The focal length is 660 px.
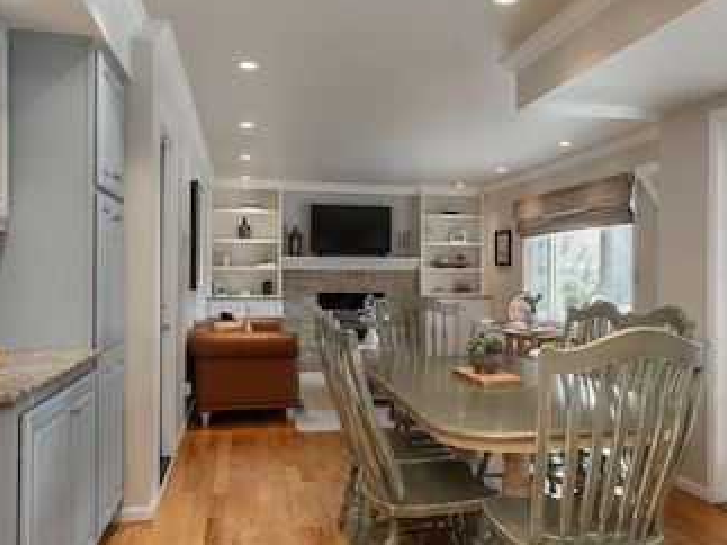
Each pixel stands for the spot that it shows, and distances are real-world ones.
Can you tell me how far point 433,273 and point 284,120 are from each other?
4402 millimetres

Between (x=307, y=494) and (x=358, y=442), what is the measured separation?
157cm

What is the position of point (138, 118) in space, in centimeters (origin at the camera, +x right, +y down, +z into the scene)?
(-109, -76, 334)

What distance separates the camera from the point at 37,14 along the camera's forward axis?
2488 mm

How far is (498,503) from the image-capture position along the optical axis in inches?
84.8

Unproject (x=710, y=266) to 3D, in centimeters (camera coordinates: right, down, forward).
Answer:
(187, -3, 340)

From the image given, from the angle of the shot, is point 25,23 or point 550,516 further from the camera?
point 25,23

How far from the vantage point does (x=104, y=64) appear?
2884mm

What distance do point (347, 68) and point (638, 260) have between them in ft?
10.2

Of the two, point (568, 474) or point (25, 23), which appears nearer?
point (568, 474)

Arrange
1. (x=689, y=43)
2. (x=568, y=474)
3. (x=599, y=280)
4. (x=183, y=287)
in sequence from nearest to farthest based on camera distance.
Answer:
(x=568, y=474)
(x=689, y=43)
(x=183, y=287)
(x=599, y=280)

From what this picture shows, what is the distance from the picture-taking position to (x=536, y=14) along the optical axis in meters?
2.99

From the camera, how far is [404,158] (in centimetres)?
686

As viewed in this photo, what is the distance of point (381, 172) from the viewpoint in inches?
309

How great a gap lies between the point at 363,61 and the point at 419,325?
152cm

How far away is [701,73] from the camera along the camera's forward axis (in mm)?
2942

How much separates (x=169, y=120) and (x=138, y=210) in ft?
3.35

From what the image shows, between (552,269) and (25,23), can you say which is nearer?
(25,23)

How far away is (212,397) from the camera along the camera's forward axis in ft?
17.5

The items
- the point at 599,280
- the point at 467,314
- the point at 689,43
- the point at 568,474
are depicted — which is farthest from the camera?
the point at 467,314

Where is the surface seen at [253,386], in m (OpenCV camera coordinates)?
(-0.87, 0.92, 5.39)

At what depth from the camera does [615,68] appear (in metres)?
2.89

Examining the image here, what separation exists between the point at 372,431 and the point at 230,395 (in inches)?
134
